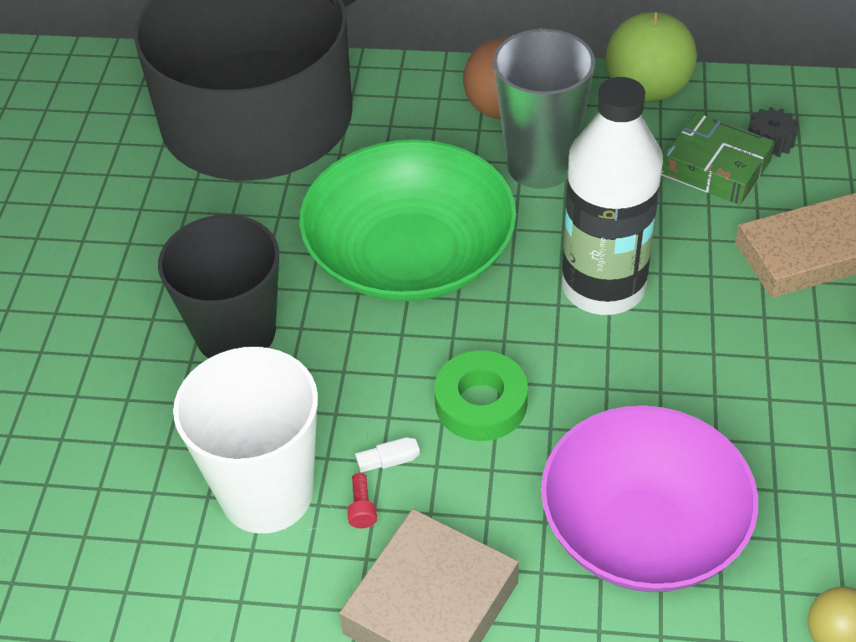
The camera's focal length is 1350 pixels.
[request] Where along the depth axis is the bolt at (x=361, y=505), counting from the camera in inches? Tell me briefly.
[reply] It's about 34.4 inches away.
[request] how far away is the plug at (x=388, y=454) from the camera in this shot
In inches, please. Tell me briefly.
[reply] 35.7 inches, roughly.
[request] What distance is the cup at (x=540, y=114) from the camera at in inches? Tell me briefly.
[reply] I'd estimate 39.7 inches.
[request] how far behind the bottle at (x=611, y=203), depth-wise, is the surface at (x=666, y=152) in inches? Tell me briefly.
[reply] Around 6.4 inches, I think.
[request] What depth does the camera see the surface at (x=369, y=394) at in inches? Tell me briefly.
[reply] The depth is 37.6 inches.
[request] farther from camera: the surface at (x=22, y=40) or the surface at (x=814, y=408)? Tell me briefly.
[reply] The surface at (x=22, y=40) is the more distant one.
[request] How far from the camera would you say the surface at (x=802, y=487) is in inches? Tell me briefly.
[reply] That's 35.1 inches.
